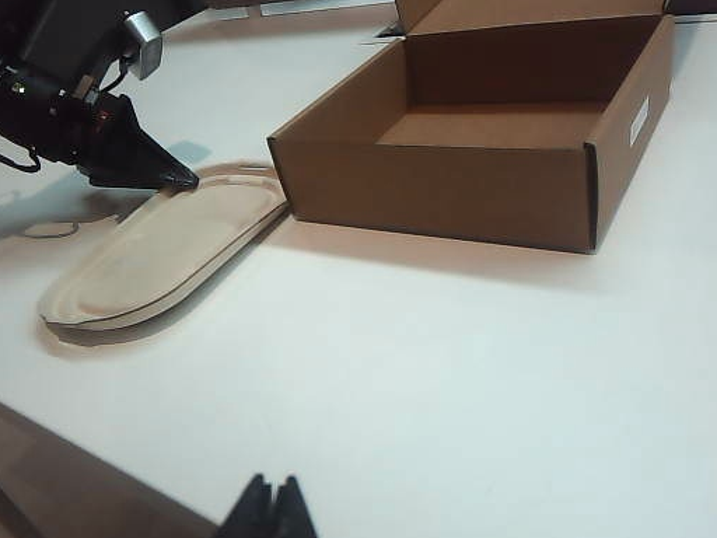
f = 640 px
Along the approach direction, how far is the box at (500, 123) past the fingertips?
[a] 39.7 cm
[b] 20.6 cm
a

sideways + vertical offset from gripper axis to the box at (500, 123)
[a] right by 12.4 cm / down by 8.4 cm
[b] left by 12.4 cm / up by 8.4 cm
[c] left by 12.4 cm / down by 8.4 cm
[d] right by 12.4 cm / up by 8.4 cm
a

